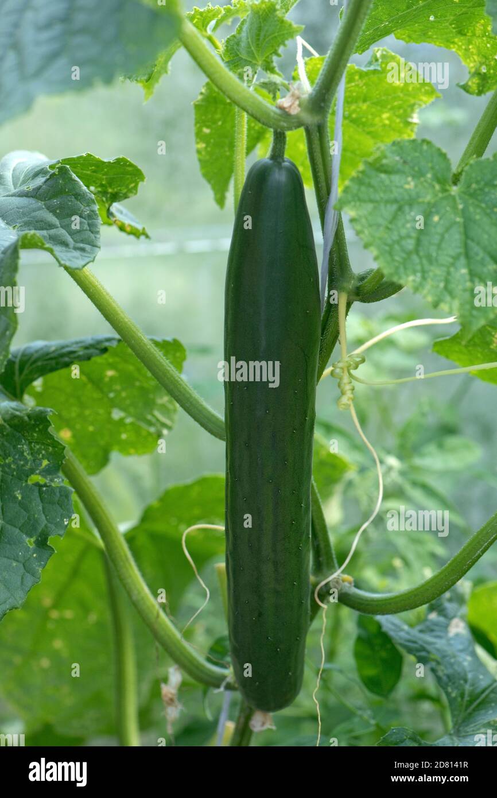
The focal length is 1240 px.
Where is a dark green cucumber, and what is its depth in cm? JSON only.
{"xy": [272, 433], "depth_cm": 65.0}
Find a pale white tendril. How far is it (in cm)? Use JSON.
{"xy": [367, 522], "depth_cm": 68.4}
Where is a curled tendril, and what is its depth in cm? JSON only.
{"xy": [345, 378], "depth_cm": 67.8}
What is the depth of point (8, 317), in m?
0.614
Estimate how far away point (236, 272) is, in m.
0.643
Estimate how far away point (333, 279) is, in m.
0.671
